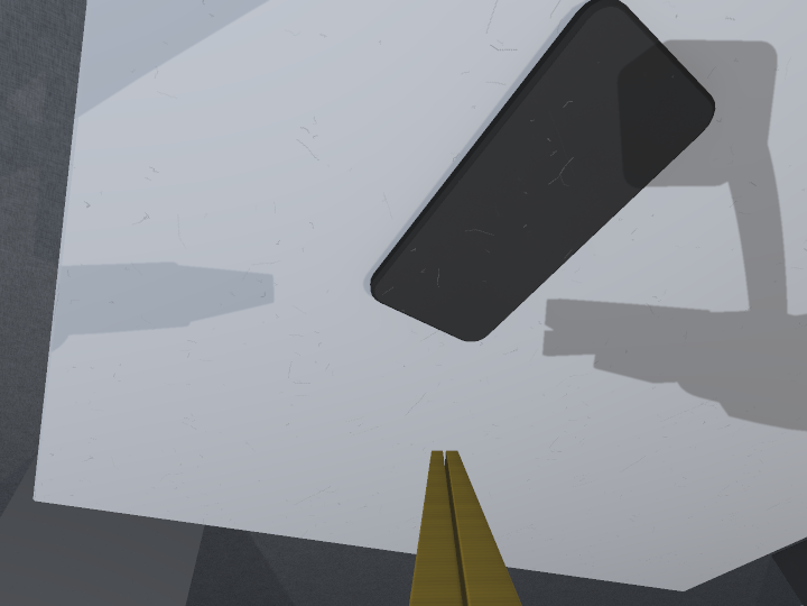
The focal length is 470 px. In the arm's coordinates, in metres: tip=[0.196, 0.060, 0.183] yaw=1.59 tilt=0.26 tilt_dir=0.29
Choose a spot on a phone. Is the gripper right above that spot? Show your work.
Phone: at (546, 173)
Going straight down, the gripper lands at: (404, 226)
Gap right in the picture: about 0.058 m
Gap up in the picture: about 0.026 m
Picture right, in the arm's axes = (cos(yaw), sin(yaw)) = (cos(1.59), sin(1.59)) = (-0.019, 1.000)
Picture up, in the arm's axes = (-sin(yaw), cos(yaw)) = (-1.000, -0.019)
Move = gap right * picture right + gap up * picture up = 0.058 * (-0.019, 1.000) + 0.026 * (-1.000, -0.019) = (-0.027, 0.058) m
Target = tip + move = (0.196, 0.060) + (-0.027, 0.058) = (0.169, 0.118) m
Length of the move = sqrt((-0.027)^2 + 0.058^2) = 0.064 m
Lined up (within 0.02 m)? 0.064 >= 0.02, so no
